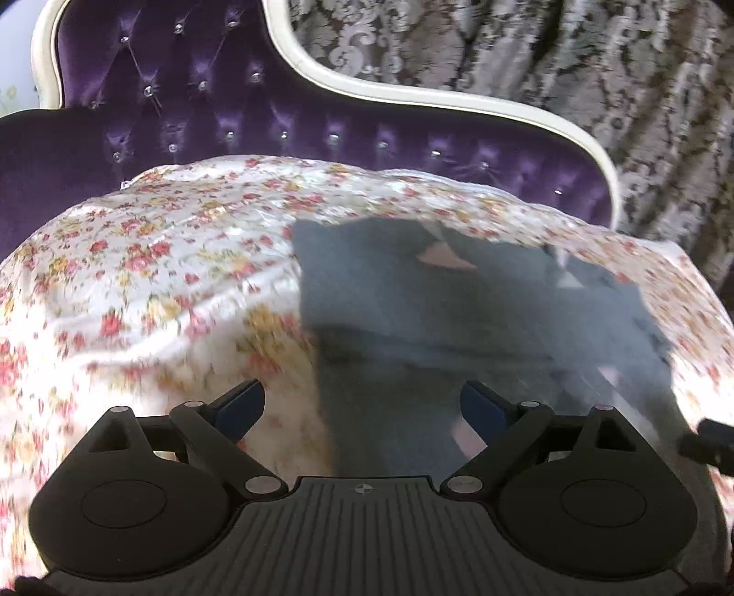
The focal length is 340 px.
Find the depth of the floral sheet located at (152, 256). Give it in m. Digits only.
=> 0.285
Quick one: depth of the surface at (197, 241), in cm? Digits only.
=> 31.6
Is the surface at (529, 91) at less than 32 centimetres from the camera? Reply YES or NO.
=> NO
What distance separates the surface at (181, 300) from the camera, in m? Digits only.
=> 0.250
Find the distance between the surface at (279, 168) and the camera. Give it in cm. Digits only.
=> 47.8
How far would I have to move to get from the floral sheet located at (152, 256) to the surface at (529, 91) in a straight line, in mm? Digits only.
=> 697
